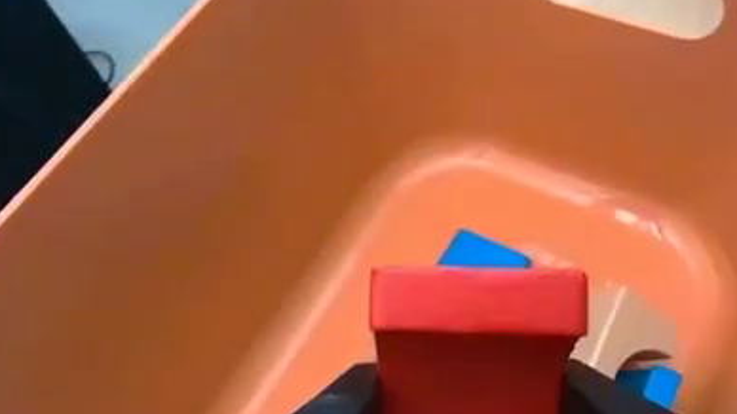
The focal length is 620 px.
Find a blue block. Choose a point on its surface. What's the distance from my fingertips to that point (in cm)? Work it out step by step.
Where the fingertips would meet: pixel (464, 400), depth: about 11.0 cm
Blue block: pixel (654, 382), depth: about 19.5 cm
Forward = object depth - fingertip depth = 19.5 - 11.0 = 8.5 cm
Right of the fingertips: about 6.8 cm
Down from the fingertips: about 0.9 cm
Straight-line distance = sqrt(forward^2 + right^2 + down^2) = sqrt(8.5^2 + 6.8^2 + 0.9^2) = 10.9 cm
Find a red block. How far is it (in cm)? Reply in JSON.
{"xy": [475, 327], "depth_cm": 8.4}
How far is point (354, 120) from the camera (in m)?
0.246
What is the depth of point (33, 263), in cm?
16.3
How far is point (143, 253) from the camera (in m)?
0.191
